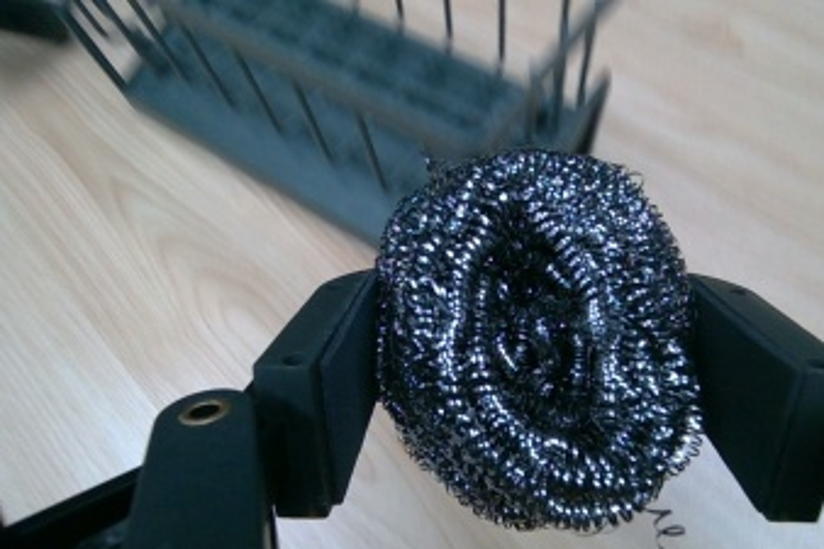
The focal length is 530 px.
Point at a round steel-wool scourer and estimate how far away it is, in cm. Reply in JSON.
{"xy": [539, 389], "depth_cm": 8.5}
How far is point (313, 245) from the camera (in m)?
0.24
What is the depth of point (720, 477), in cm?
19.8
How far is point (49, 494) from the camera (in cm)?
20.3
